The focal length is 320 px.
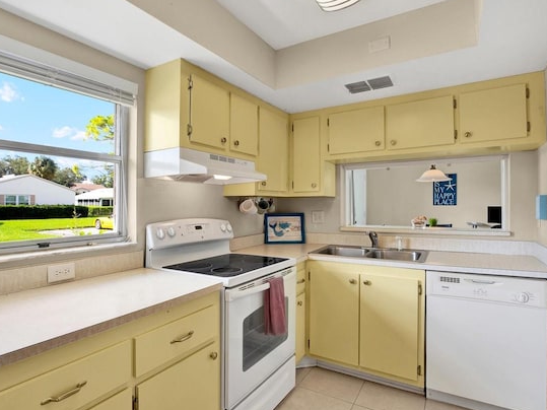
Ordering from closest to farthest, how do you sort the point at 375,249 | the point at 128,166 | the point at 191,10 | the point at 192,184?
the point at 191,10
the point at 128,166
the point at 192,184
the point at 375,249

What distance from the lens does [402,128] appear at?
253 centimetres

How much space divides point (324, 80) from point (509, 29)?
1025mm

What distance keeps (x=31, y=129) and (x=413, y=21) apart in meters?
2.21

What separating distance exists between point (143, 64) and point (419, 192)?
242 centimetres

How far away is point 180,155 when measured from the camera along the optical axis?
1.82 meters

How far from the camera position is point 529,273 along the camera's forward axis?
186cm

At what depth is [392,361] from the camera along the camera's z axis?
86.5 inches

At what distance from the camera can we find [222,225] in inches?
96.8

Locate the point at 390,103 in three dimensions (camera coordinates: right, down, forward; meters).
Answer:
(0.92, -0.81, 2.56)

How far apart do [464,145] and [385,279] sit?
112 centimetres

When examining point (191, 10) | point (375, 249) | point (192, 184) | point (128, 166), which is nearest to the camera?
point (191, 10)

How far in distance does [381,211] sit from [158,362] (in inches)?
93.0

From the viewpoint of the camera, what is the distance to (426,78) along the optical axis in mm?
2223

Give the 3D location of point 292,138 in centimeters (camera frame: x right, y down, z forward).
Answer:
(18, -62, 298)

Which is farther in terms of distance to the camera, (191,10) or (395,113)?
(395,113)

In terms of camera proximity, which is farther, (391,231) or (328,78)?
(391,231)

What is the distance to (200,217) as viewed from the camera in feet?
7.85

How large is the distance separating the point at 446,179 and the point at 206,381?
94.4 inches

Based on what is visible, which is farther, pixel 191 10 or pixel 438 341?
pixel 438 341

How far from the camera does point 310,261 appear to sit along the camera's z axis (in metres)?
2.49

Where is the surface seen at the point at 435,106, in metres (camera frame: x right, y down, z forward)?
(1.19, -0.73, 2.40)

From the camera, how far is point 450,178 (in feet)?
9.00
